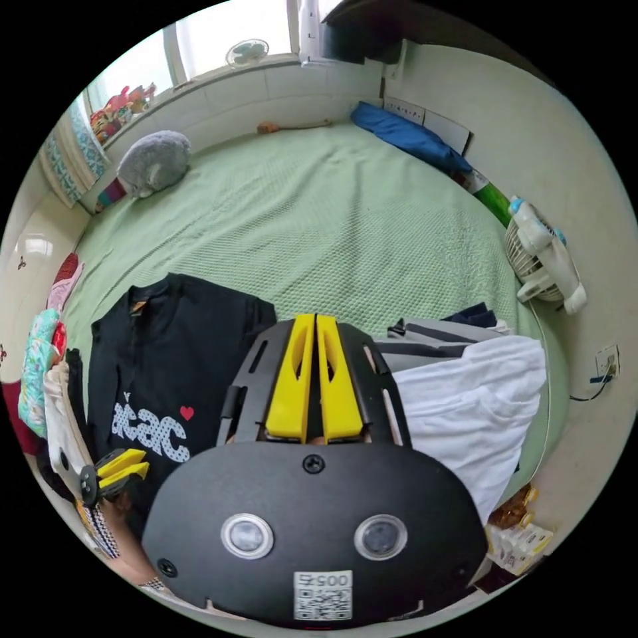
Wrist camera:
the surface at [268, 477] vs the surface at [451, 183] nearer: the surface at [268, 477]
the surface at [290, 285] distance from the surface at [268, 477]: 24.1cm
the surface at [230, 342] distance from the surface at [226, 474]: 20.6cm
